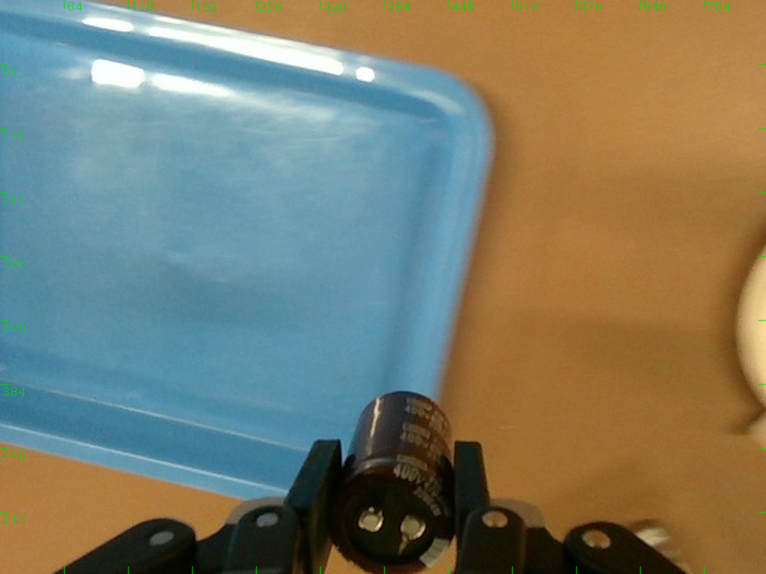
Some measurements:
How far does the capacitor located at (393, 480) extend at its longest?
Approx. 4.8 centimetres.
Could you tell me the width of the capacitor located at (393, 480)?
Approx. 2.7 centimetres.
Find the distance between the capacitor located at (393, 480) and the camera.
Approx. 13.2 centimetres.
